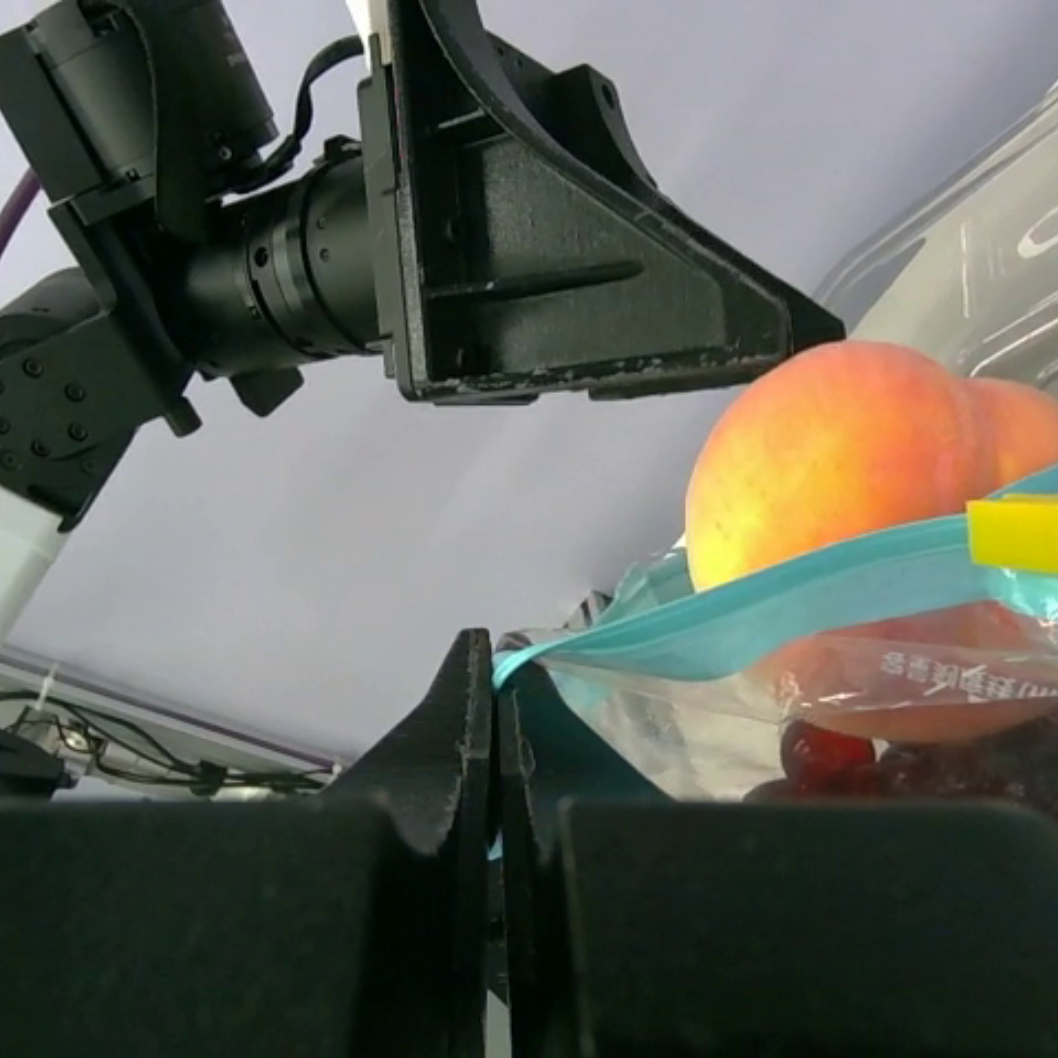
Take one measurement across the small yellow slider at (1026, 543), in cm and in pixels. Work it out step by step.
Real size ≈ 1.1 cm
Opposite edges: (1026, 497), (1026, 571)
Size in the image = 571 − 497 = 74 px
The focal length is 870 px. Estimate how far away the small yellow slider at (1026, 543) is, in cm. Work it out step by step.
Distance from the camera = focal length × real size / size in the image = 870 × 1.1 / 74 = 12.9 cm
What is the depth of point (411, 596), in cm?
73.7
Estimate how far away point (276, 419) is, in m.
0.635
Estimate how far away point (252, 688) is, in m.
0.777
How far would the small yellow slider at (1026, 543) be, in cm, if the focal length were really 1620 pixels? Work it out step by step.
Distance from the camera = focal length × real size / size in the image = 1620 × 1.1 / 74 = 24.1 cm
